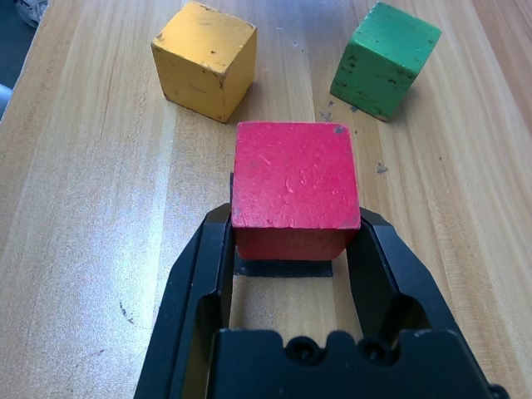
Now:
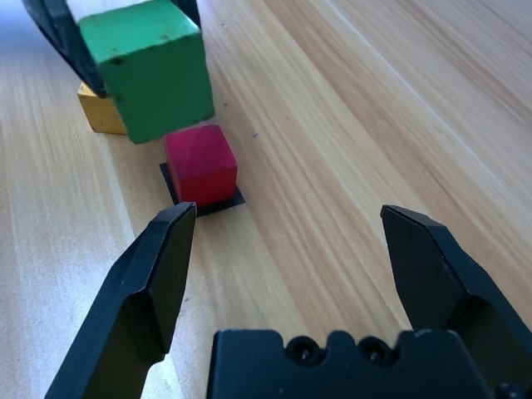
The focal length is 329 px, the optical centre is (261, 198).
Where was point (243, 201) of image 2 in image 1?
[329, 273]
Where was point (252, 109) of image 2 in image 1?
[390, 127]
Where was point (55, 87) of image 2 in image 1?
[144, 26]
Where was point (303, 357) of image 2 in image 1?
on the gripper
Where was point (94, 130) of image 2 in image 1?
[166, 98]
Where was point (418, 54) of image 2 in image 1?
out of view
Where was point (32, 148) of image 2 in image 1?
[85, 99]
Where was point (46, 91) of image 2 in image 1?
[132, 29]
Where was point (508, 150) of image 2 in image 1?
out of view
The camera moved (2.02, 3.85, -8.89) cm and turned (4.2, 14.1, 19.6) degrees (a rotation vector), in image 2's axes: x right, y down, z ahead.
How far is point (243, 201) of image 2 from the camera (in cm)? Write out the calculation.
Same point in image 1: (329, 273)
Lens distortion: small
Without the rotation = (329, 273) rotated by (-4.2, -14.1, -19.6) degrees = (274, 282)
Disparity in y = 282 - 201 = 81 px
Pixels from centre = 282 - 198 = 84 px
Depth = (focal length · move down - pixels from centre · move ahead) / disparity = (329 · 3.85 - 84 · (-8.89)) / 81 = (1266.65 - (-746.76)) / 81 = 2013.41 / 81 = 24.9 cm
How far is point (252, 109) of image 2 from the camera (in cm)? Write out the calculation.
Same point in image 1: (390, 127)
Lens distortion: small
Without the rotation = (390, 127) rotated by (-4.2, -14.1, -19.6) degrees = (279, 131)
Disparity in x = 279 - 252 = 27 px
Pixels from centre = 279 - 261 = 18 px
Depth = (focal length · move right - pixels from centre · move ahead) / disparity = (329 · 2.02 - 18 · (-8.89)) / 27 = (664.58 - (-160.02)) / 27 = 824.6 / 27 = 30.5 cm
